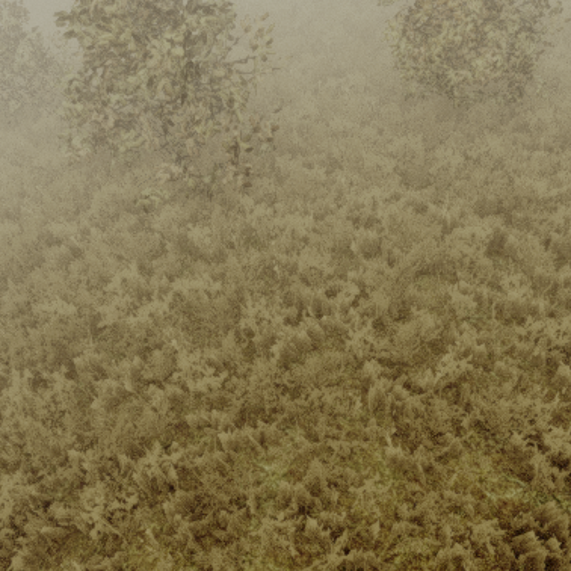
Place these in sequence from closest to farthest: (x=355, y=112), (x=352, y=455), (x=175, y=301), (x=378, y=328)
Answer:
(x=352, y=455) < (x=378, y=328) < (x=175, y=301) < (x=355, y=112)

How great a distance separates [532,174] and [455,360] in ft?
12.1

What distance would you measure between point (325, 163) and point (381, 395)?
5.17 meters

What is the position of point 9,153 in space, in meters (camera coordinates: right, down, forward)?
(-5.91, -2.77, 10.38)

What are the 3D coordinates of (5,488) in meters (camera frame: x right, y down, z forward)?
(-2.90, 2.10, 4.60)

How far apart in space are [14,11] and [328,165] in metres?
8.22

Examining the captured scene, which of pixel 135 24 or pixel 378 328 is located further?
pixel 135 24

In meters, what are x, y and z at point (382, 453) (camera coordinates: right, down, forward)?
(1.01, 1.78, 4.97)

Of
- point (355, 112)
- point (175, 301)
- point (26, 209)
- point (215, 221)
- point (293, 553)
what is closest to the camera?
point (293, 553)

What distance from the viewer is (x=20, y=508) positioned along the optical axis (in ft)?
15.3

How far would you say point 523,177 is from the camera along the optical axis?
7.26 metres

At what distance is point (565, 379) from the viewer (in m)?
5.26

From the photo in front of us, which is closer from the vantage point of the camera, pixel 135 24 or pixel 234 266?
pixel 234 266

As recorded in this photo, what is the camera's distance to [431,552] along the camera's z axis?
4.22 meters

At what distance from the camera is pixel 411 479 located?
474cm

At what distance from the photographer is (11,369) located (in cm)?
606

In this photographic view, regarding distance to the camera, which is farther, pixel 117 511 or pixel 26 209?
pixel 26 209

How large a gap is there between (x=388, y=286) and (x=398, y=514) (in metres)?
2.76

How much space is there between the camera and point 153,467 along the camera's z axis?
4.64 metres

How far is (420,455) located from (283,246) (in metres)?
3.74

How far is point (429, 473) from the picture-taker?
15.6 ft

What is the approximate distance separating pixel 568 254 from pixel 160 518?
6.11 m

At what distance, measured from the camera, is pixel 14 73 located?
36.0 ft
